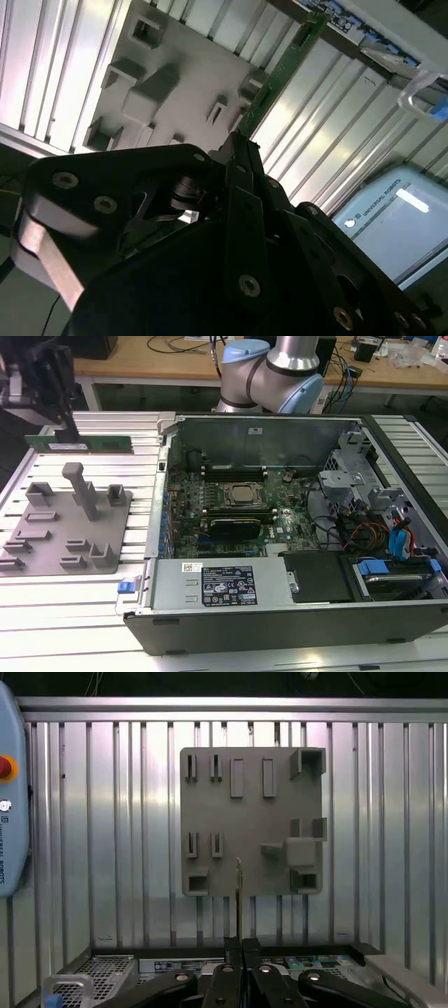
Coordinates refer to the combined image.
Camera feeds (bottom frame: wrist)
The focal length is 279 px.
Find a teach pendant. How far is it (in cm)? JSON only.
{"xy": [10, 798], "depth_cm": 36.9}
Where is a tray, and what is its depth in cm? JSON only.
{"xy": [252, 791], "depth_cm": 40.5}
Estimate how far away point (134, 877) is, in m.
0.41
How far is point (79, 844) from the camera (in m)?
0.41
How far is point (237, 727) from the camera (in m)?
0.41
